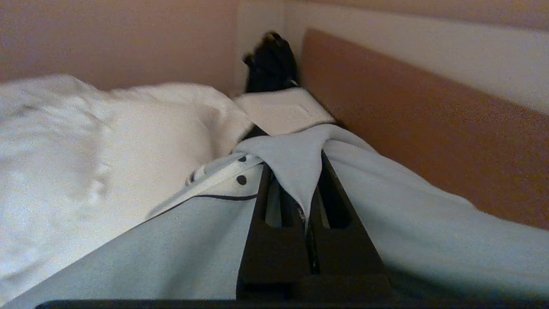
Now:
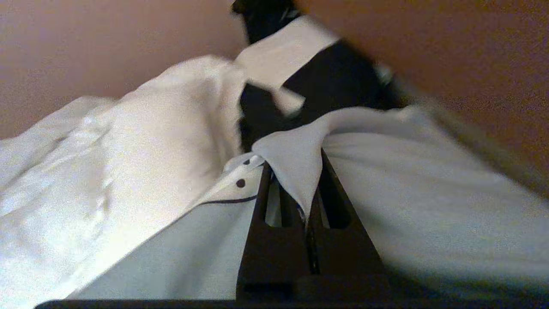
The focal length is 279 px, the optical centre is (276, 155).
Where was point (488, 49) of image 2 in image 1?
[457, 168]
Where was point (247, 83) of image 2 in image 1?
[251, 125]
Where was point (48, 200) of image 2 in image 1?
[25, 166]
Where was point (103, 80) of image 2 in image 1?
[90, 66]
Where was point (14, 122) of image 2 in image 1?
out of view
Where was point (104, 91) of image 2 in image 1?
[86, 77]
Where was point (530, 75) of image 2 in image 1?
[480, 193]
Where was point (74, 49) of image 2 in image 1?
[76, 29]
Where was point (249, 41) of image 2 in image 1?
[247, 89]
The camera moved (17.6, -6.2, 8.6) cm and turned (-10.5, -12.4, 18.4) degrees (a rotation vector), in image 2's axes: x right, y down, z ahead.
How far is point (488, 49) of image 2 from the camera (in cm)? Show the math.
Match in image 1: (457, 168)
Lens distortion: small
Corrected for the turn = (457, 168) rotated by (10.5, 12.4, -18.4) degrees = (550, 32)
Parallax in x = 550 − 488 = 62 px
Pixels from centre = 550 − 276 = 274 px
Depth = (focal length × move right − pixels from centre × move ahead) ÷ parallax = (279 × 17.6 − 274 × 8.6) ÷ 62 = (4910.4 − 2356.4) ÷ 62 = 2554 ÷ 62 = 41.2 cm
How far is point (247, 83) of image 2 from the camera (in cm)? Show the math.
Match in image 1: (251, 125)
Lens distortion: small
Corrected for the turn = (251, 125) rotated by (10.5, 12.4, -18.4) degrees = (294, 72)
Parallax in x = 294 − 247 = 47 px
Pixels from centre = 294 − 276 = 18 px
Depth = (focal length × move right − pixels from centre × move ahead) ÷ parallax = (279 × 17.6 − 18 × 8.6) ÷ 47 = (4910.4 − 154.8) ÷ 47 = 4755.6 ÷ 47 = 101.2 cm
